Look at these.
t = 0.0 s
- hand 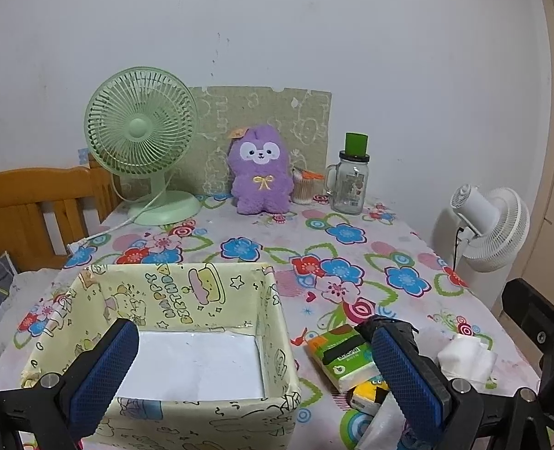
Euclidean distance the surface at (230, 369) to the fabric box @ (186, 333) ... 0.067 m
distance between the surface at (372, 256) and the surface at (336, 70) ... 0.487 m
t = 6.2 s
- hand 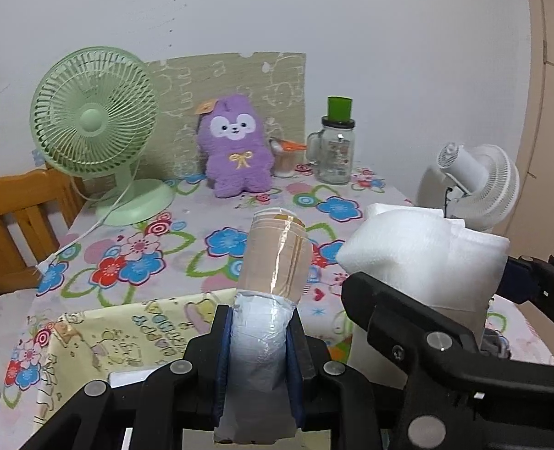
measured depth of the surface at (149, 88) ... 0.365 m
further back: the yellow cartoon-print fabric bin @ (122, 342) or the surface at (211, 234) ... the surface at (211, 234)
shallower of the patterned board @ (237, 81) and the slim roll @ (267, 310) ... the slim roll
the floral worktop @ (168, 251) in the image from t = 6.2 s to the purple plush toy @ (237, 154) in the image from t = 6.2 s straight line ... 0.233 m
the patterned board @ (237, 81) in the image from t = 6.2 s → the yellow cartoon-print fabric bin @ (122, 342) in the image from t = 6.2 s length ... 0.569 m
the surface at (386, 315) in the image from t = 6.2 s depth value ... 0.080 m
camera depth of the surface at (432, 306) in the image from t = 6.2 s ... 0.093 m
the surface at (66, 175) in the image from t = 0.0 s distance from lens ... 0.607 m
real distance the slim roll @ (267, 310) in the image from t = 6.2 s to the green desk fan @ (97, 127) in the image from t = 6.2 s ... 0.390 m
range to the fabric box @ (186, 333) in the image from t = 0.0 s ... 0.286 m
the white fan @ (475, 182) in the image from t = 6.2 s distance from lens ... 0.683 m
